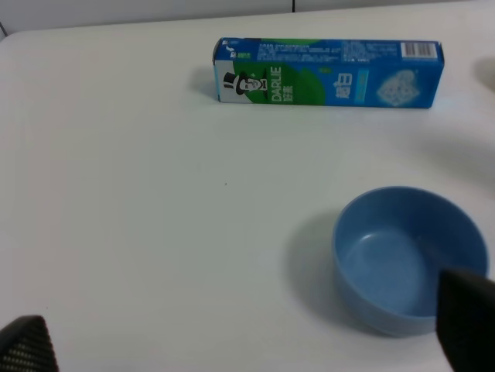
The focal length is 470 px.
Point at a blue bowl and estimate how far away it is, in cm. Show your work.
Pixel: (409, 260)
Endpoints: (350, 309), (452, 204)
Apparent size = √((452 − 350)² + (309 − 204)²) = 146 px
Physical size ≈ 11.7 cm
Depth = focal length × physical size / apparent size = 470 × 11.7 / 146 = 37.7 cm
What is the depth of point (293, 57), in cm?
49.3
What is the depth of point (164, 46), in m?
0.61
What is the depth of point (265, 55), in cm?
49.7
